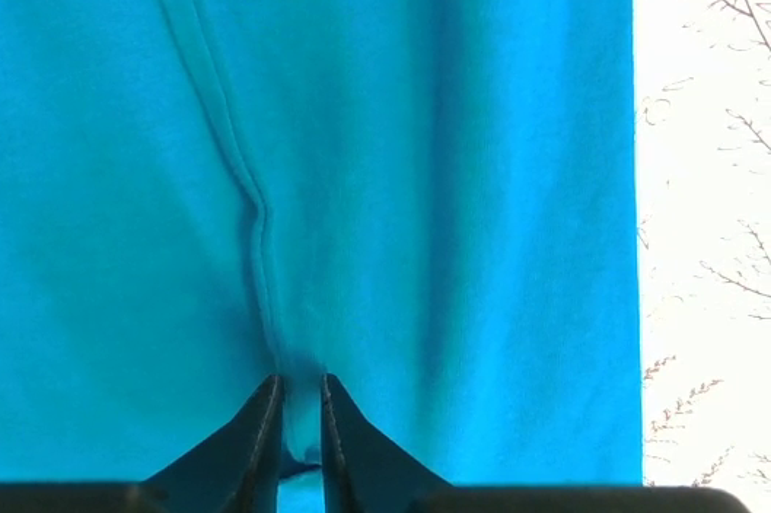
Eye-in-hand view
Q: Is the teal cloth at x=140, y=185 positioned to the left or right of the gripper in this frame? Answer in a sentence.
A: To line up with the teal cloth, the gripper must shift left.
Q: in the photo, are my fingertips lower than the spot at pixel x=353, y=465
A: No.
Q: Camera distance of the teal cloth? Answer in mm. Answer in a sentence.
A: The distance from the camera to the teal cloth comes out to 131 mm.
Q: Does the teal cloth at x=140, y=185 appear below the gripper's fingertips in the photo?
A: No.
